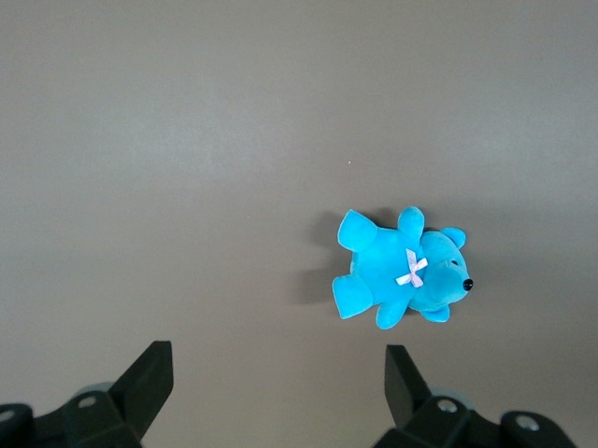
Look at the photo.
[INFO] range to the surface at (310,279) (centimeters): 55.7
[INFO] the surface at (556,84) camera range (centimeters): 49.3
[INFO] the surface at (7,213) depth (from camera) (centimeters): 55.3
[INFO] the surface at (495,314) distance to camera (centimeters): 54.8
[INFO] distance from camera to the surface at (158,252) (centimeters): 55.9
